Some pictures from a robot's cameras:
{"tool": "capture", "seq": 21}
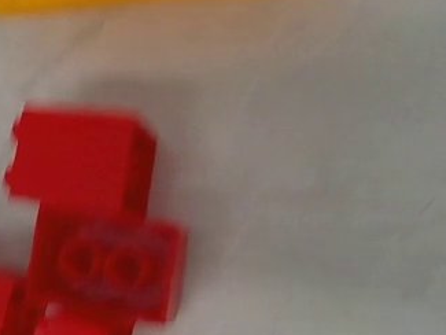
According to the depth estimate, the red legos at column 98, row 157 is 16.4cm from the camera.
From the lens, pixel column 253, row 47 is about 19.7cm away.
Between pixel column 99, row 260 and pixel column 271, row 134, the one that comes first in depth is pixel column 99, row 260.
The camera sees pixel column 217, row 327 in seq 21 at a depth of 18.0cm.
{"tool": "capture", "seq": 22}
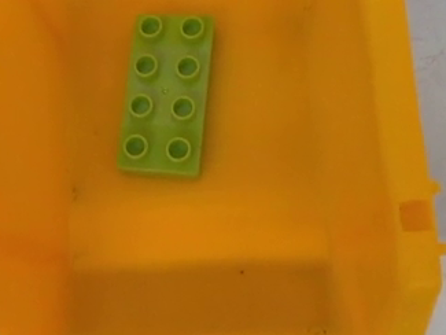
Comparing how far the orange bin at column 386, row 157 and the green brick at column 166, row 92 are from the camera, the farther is the green brick.
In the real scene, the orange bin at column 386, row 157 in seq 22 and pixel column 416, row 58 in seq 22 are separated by 10.1cm, point to point.
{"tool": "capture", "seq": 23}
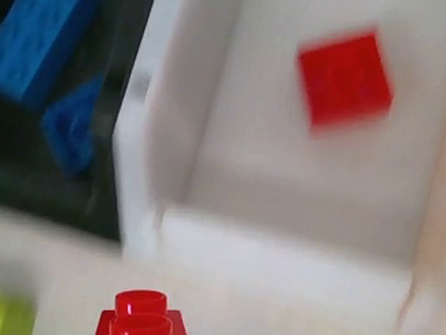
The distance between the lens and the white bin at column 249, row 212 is 24.4cm.
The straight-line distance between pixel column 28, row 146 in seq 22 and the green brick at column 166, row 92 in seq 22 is 5.9cm.
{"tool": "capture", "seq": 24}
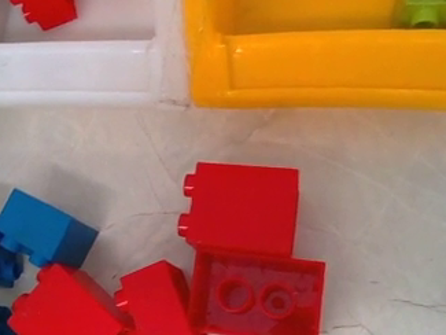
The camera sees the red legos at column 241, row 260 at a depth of 20.6cm.
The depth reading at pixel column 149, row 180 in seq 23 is 18.9cm.
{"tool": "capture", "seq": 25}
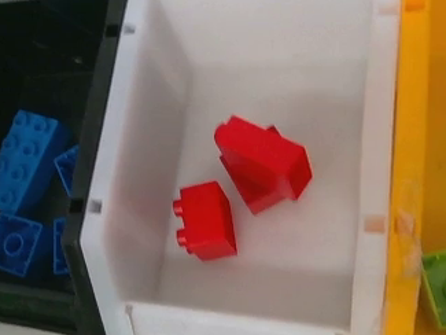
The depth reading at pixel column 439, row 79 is 29.4cm.
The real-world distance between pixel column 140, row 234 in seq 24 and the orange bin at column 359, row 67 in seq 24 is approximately 11.0cm.
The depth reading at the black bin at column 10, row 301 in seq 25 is 26.3cm.
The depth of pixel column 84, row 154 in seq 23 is 23.8cm.
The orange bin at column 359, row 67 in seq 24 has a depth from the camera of 20.3cm.
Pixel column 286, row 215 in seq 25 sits 28.9cm from the camera.
